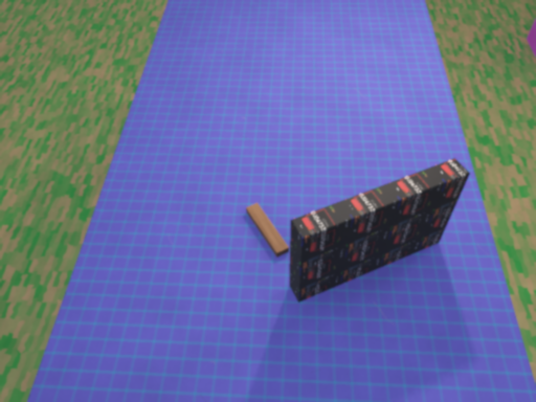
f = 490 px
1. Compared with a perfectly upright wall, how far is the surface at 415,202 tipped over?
0 degrees
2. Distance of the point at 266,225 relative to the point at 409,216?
0.188 m
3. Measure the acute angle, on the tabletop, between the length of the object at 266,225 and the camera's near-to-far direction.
28 degrees
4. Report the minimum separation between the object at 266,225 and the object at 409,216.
0.042 m
